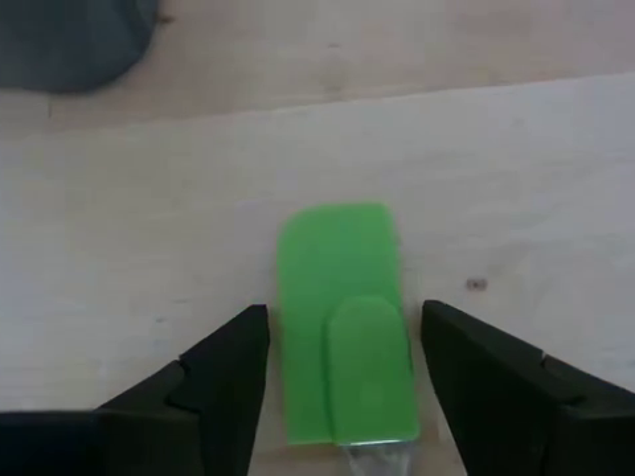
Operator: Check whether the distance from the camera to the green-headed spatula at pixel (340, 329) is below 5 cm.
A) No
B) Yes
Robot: A
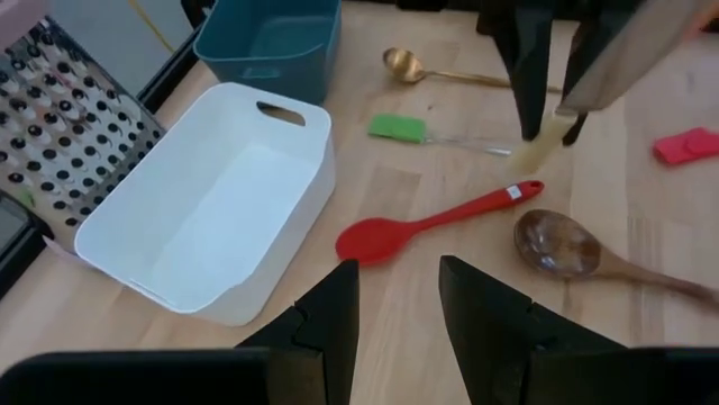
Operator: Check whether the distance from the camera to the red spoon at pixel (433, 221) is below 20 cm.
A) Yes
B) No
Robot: B
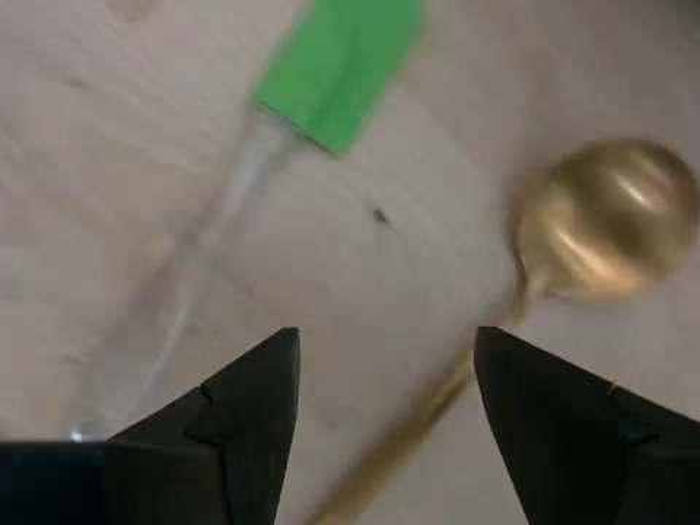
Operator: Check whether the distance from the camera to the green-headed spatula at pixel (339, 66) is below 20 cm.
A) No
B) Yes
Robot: B
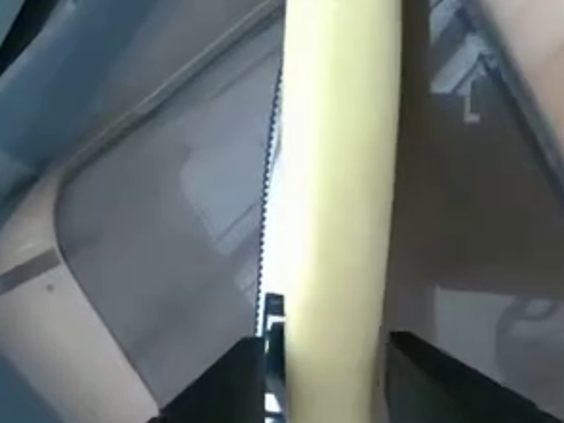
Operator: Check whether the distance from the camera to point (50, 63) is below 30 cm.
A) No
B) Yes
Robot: B
